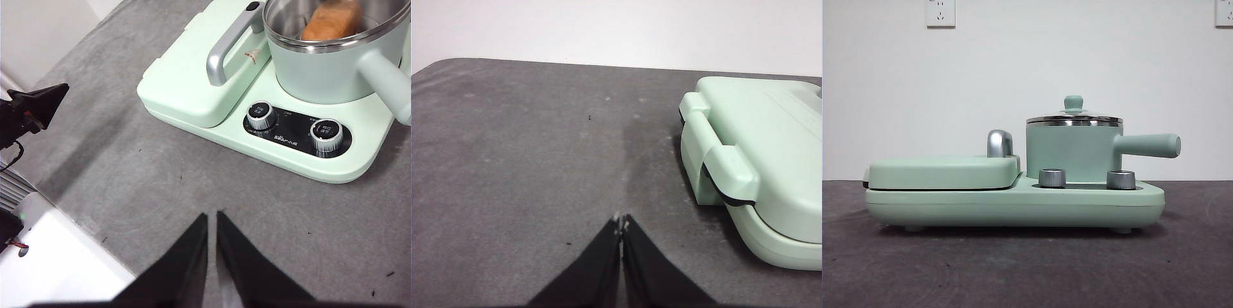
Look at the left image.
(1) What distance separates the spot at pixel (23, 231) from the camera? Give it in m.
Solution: 0.492 m
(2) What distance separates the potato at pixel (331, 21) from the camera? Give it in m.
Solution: 0.315 m
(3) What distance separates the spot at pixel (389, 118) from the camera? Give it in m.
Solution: 0.317 m
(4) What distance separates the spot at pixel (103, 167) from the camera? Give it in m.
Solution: 0.514 m
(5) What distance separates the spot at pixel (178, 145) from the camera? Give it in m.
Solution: 0.479 m
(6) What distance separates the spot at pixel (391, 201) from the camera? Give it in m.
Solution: 0.322 m
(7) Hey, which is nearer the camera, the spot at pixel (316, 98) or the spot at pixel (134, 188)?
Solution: the spot at pixel (316, 98)
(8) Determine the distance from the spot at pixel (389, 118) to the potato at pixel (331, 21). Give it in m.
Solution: 0.124 m
